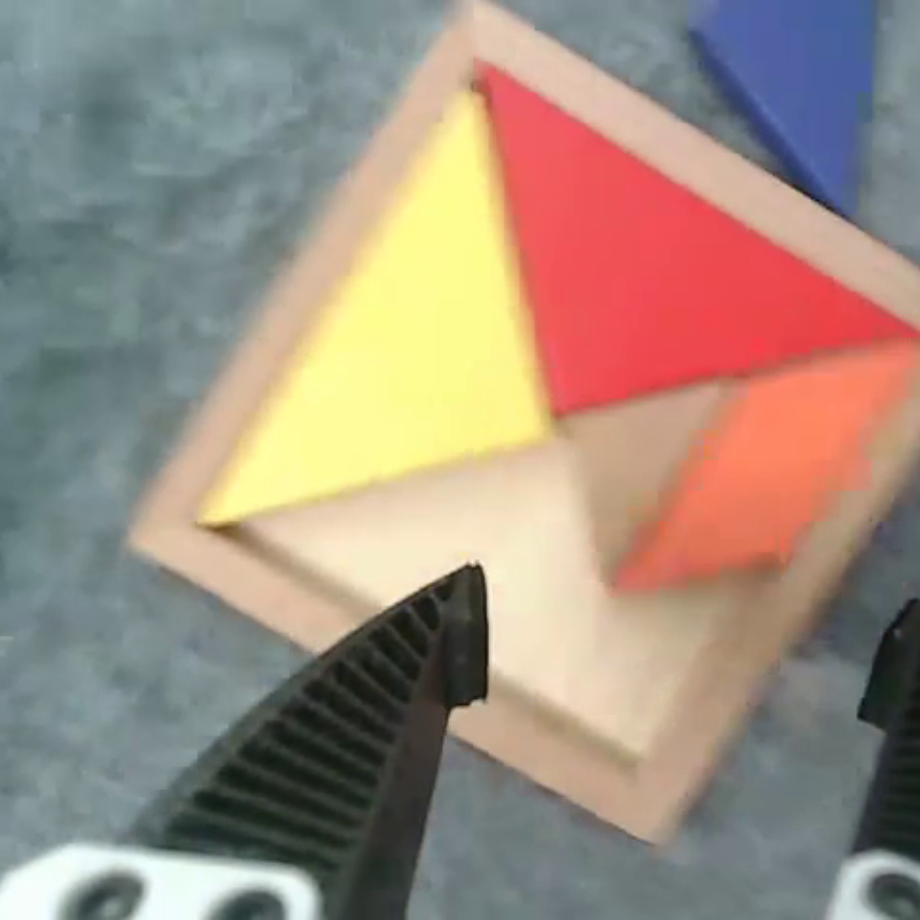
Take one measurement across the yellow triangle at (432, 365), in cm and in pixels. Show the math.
Real size: about 4.9 cm
Endpoints: (329, 302), (546, 436)
Size in pixels = sqrt((546 - 329)^2 + (436 - 302)^2) = 255 px
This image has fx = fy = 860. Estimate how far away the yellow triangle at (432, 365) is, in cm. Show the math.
Depth = focal length * real size / size in pixels = 860 * 4.9 / 255 = 16.5 cm
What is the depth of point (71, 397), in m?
0.172
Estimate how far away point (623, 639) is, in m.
0.172
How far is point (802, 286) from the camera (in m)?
0.161
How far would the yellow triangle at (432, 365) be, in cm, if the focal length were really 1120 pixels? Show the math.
Depth = focal length * real size / size in pixels = 1120 * 4.9 / 255 = 21.5 cm
